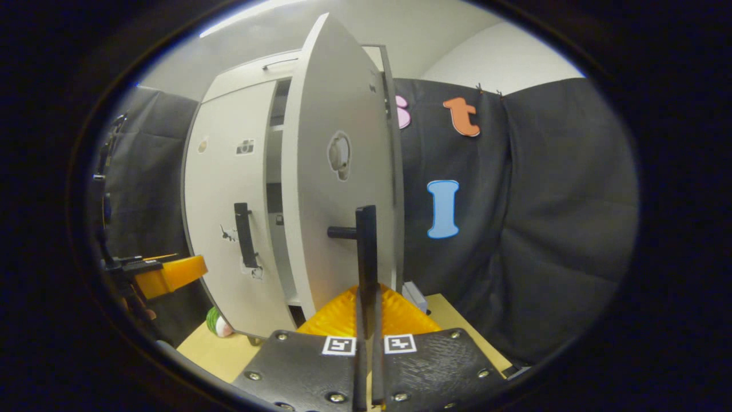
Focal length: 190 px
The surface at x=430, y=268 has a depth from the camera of 0.912 meters.
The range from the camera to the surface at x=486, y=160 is 0.801 meters.
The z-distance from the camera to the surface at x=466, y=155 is 0.817 meters.
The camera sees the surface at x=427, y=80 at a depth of 0.782 meters.
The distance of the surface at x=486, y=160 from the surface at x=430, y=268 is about 0.735 meters.
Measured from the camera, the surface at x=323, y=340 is 0.062 meters away.
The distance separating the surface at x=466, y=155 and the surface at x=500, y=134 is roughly 0.303 meters.
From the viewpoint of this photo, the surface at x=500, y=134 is 0.757 meters away.
